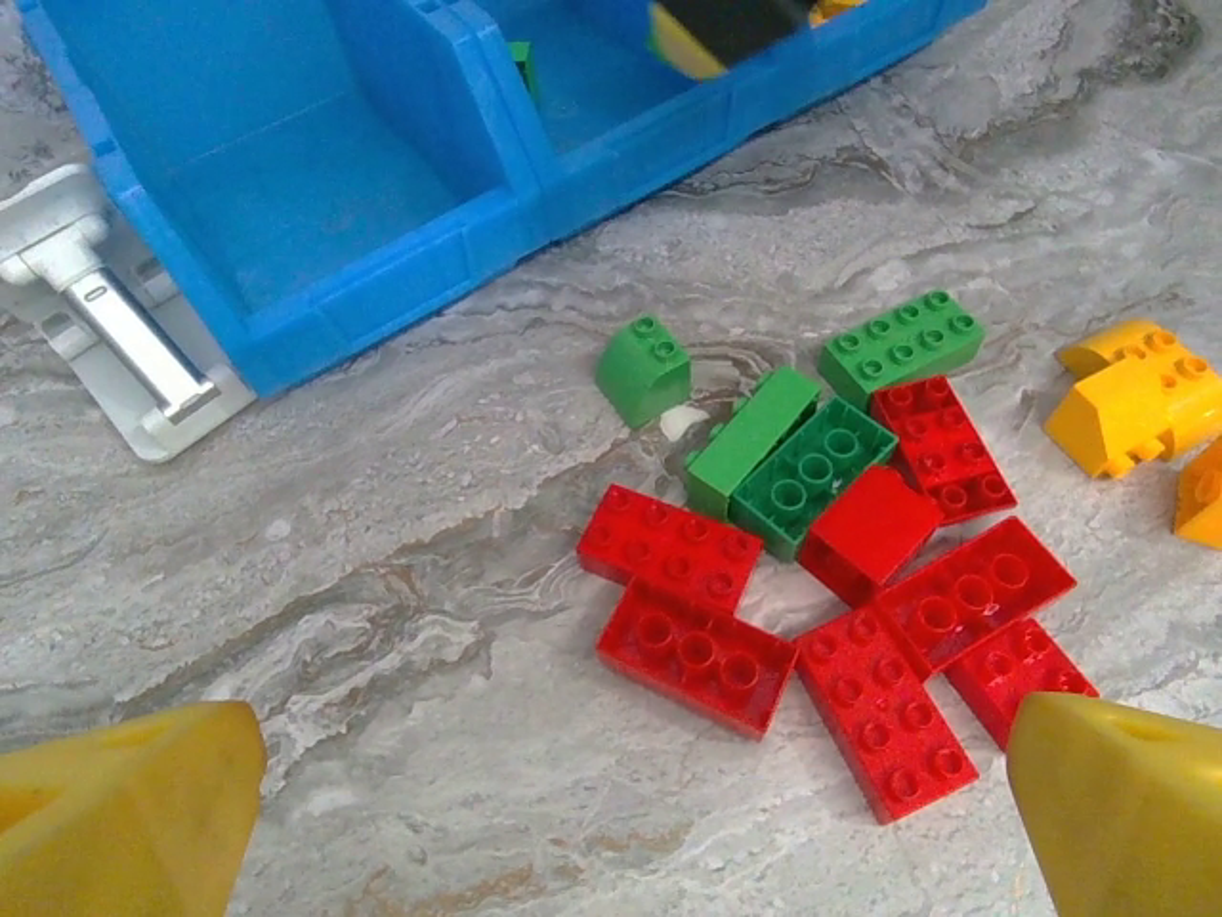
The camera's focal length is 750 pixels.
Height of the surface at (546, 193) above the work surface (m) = 0.050
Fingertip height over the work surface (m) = 0.180
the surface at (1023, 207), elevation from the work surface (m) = 0.000
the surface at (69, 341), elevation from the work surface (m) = 0.018
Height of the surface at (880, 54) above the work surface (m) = 0.038
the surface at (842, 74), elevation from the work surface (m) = 0.038
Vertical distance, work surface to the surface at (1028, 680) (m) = 0.018
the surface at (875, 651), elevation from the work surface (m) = 0.018
